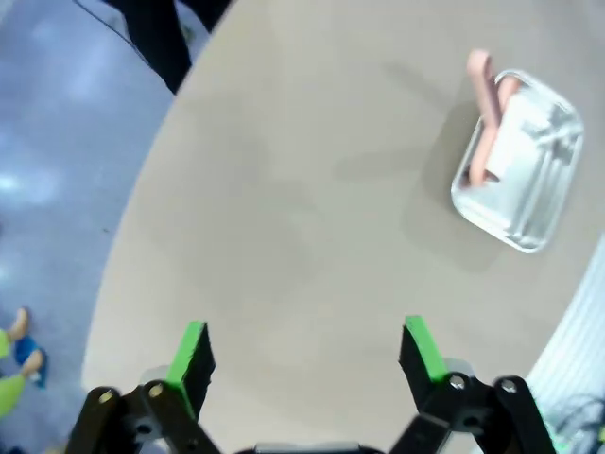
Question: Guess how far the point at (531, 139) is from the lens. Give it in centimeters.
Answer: Roughly 35.3 centimeters from the viewpoint.

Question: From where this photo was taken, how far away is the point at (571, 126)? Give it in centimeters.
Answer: 30.2 centimeters.

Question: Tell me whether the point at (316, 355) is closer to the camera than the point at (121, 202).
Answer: Yes.

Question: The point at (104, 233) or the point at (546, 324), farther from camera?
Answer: the point at (104, 233)

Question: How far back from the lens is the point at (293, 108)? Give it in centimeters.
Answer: 39.8 centimeters, roughly.

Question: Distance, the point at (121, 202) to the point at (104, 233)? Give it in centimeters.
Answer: approx 16.8 centimeters

